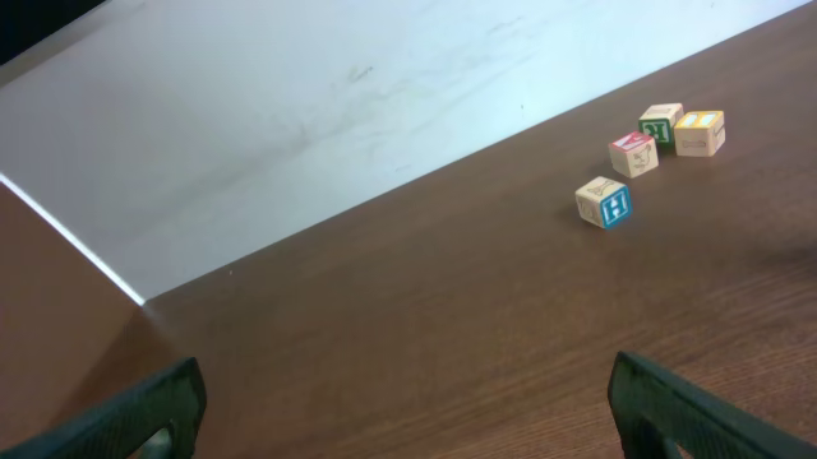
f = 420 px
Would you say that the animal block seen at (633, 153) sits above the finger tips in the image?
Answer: yes
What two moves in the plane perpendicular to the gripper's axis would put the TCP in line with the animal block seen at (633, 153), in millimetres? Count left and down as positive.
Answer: -209, 33
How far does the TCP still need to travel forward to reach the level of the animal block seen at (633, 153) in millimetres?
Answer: 308
